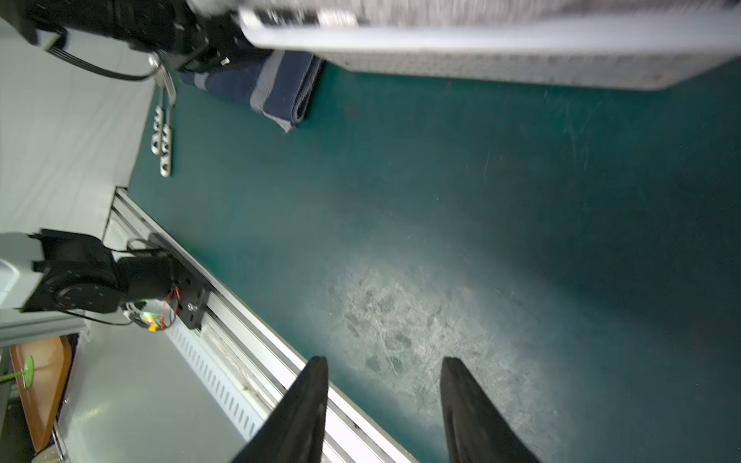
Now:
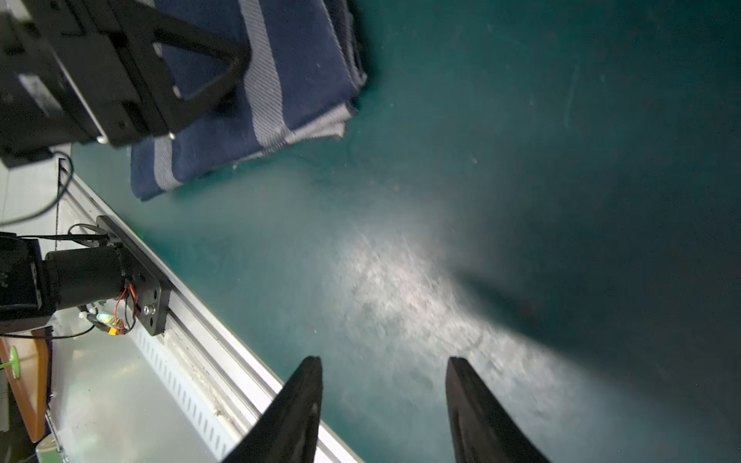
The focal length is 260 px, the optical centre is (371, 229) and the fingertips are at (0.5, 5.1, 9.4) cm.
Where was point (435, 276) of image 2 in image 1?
[413, 269]
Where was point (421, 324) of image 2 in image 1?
[404, 302]
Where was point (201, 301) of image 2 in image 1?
[237, 299]
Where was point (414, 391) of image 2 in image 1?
[399, 349]
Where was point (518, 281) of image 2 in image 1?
[462, 269]
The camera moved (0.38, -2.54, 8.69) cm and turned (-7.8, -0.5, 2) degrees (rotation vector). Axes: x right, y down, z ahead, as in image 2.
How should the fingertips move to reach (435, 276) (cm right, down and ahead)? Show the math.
Same point in image 1: (413, 269)
Lens distortion: small
Corrected for the turn = (413, 269) rotated by (7.8, 0.5, -2) degrees = (416, 232)
Disparity in y = 232 - 276 = -44 px
Pixels from centre = 232 - 229 = 3 px
Depth = (focal length * move down - pixels from centre * move ahead) / disparity = (260 * (-2.54) - 3 * 8.69) / (-44) = (-660.4 - 26.07) / (-44) = -686.47 / (-44) = 15.6 cm
Right of the camera = (x - centre x) * depth / focal length = (435 - 371) * 15.6 / 260 = 3.8 cm
Down from the camera = (y - centre y) * depth / focal length = (276 - 229) * 15.6 / 260 = 2.8 cm
From the fingertips = (right, down, depth) - fingertips = (3.8, 2.8, 15.6) - (0.5, 5.1, 9.4) = (3.3, -2.3, 6.2) cm
If I closed now, would that point be between the fingertips? no
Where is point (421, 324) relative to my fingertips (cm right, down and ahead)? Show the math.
Same point in image 1: (404, 302)
Lens distortion: small
Corrected for the turn = (404, 302) rotated by (7.8, 0.5, -2) degrees = (407, 264)
Disparity in y = 264 - 324 = -60 px
Pixels from centre = 264 - 229 = 35 px
Depth = (focal length * move down - pixels from centre * move ahead) / disparity = (260 * (-2.54) - 35 * 8.69) / (-60) = (-660.4 - 304.15) / (-60) = -964.55 / (-60) = 16.1 cm
Right of the camera ~ 3.1 cm
Down from the camera ~ 5.5 cm
From the fingertips = (right, down, depth) - fingertips = (3.1, 5.5, 16.1) - (0.5, 5.1, 9.4) = (2.6, 0.4, 6.7) cm
If I closed now, would that point be between the fingertips? no
